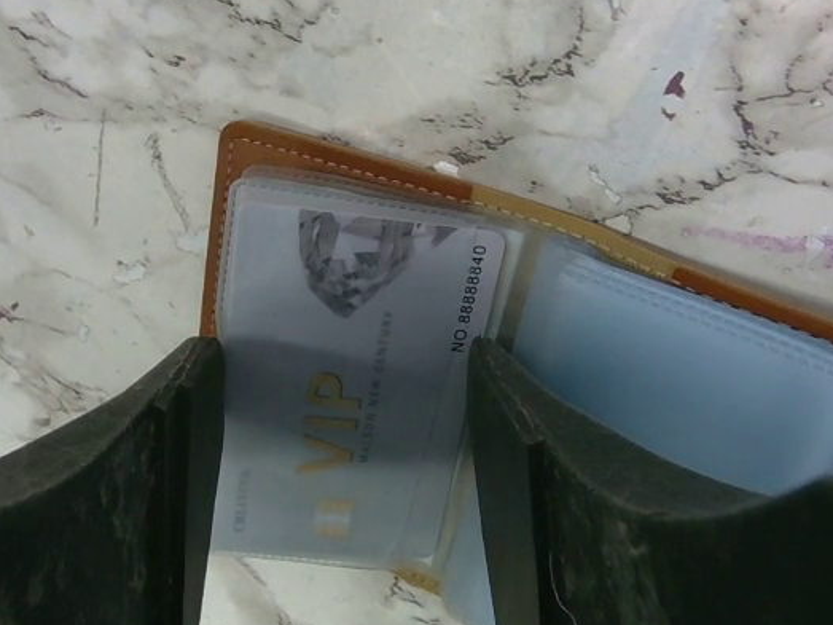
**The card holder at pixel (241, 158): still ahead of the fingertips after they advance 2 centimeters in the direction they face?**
yep

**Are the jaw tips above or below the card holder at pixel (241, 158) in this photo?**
below

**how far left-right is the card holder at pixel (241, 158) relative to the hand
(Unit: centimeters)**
left: 2.5 centimeters

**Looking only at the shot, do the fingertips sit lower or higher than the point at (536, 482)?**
higher

